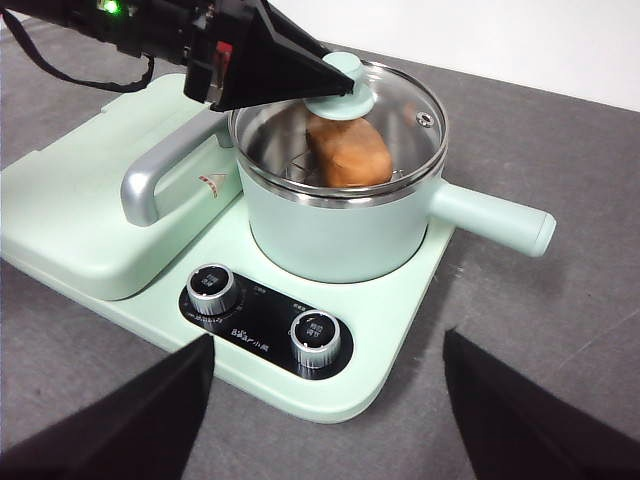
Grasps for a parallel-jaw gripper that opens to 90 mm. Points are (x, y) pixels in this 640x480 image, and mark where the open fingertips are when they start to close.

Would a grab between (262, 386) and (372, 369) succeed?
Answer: No

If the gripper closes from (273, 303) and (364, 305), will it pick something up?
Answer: No

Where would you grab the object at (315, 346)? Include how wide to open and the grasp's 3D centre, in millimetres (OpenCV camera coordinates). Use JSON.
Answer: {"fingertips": [[275, 342], [355, 341]], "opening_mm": 54, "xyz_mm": [-9, 71, 306]}

